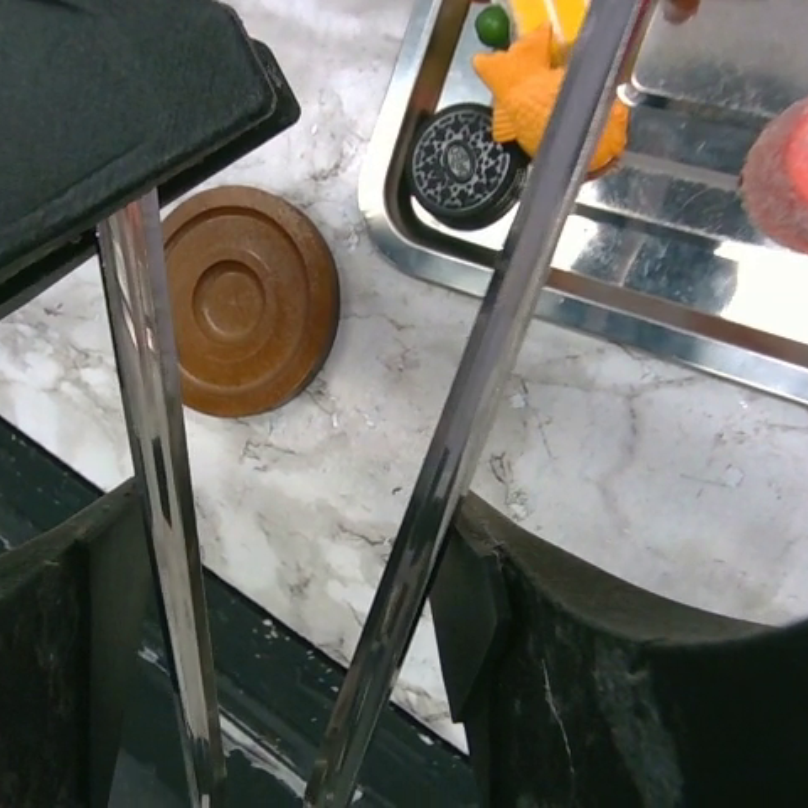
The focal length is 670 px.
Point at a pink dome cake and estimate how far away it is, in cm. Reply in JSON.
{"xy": [798, 206], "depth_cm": 20.9}
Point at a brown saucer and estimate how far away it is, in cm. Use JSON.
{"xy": [253, 273], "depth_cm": 31.4}
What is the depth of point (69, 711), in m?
0.094
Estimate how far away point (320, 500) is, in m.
0.316
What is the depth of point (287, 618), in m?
0.328
